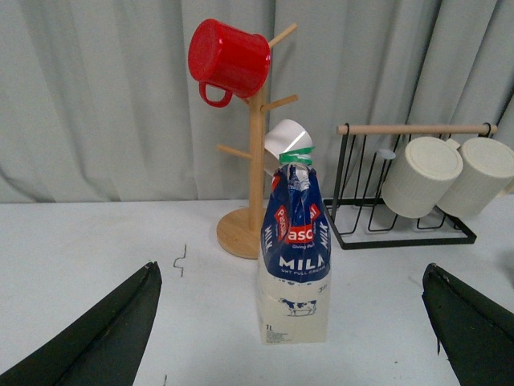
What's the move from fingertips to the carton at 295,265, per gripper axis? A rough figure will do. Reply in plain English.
3 cm to the right, 12 cm down and 13 cm forward, relative to the hand.
